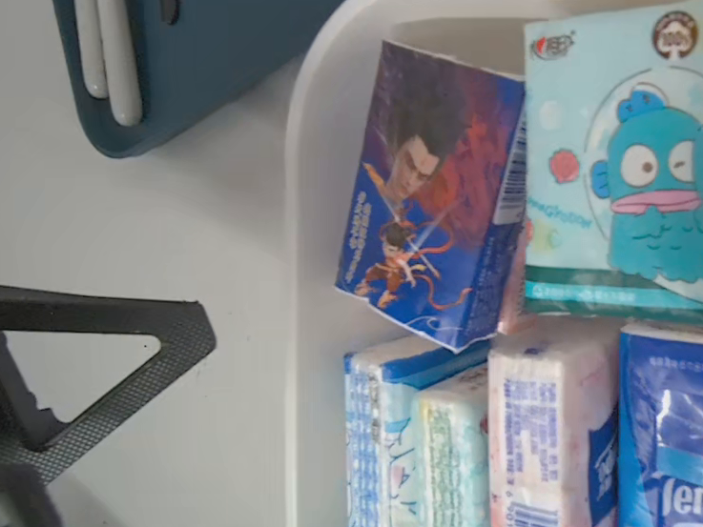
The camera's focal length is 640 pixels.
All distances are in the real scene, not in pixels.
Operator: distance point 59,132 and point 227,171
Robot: Roughly 156mm.
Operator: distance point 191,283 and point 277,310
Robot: Roughly 61mm.
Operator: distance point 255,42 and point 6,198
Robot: Roughly 262mm.
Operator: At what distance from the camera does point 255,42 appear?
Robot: Looks like 306mm.
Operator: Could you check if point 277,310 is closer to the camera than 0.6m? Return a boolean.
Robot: True
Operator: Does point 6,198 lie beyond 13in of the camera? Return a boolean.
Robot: True
